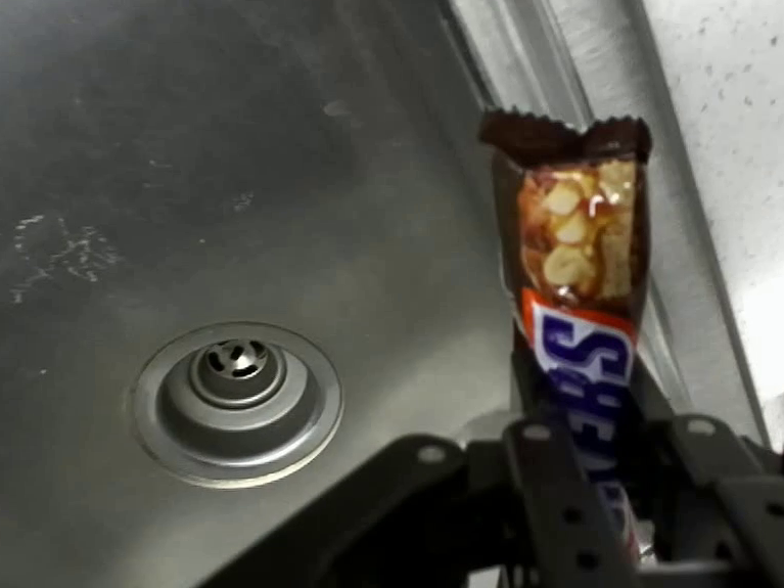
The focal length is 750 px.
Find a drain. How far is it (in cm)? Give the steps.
Pixel: (236, 401)
Endpoints: (132, 405), (341, 405)
Size in pixels = 341 - 132 = 209 px
True size: about 11.4 cm
Distance from the camera = focal length * true size / size in pixels = 750 * 11.4 / 209 = 40.9 cm
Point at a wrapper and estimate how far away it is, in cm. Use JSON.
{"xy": [568, 171], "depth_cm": 13.3}
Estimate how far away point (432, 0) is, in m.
0.209
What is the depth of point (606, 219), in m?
0.134
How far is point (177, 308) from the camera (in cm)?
37.2
